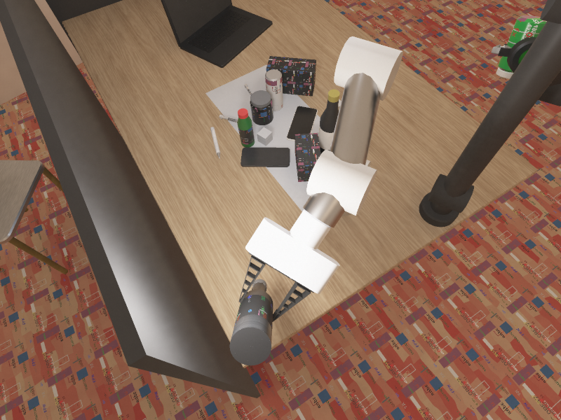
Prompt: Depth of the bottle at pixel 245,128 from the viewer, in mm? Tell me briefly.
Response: Looking through the camera, the bottle at pixel 245,128 is about 1044 mm away.

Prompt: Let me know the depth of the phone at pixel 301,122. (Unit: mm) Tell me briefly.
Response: The phone at pixel 301,122 has a depth from the camera of 1154 mm.

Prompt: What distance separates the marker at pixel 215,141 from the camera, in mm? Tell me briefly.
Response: From the lens, the marker at pixel 215,141 is about 1120 mm away.

